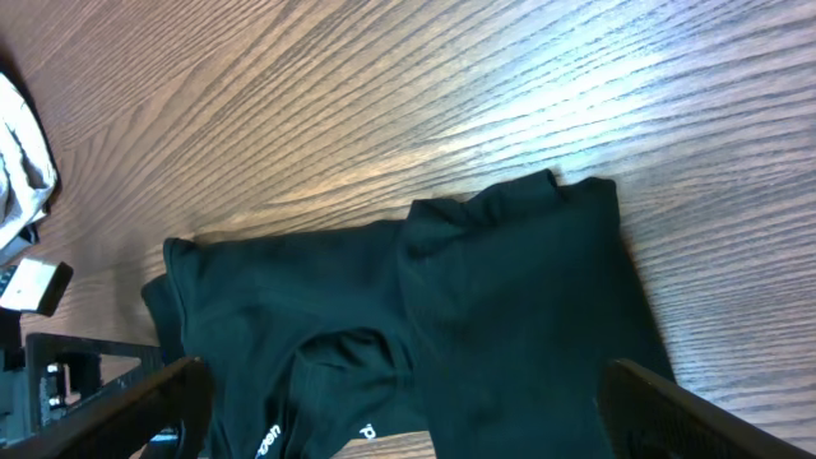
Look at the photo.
closer to the fingers: the white logo at [273, 434] or the black fabric at [440, 323]

black fabric

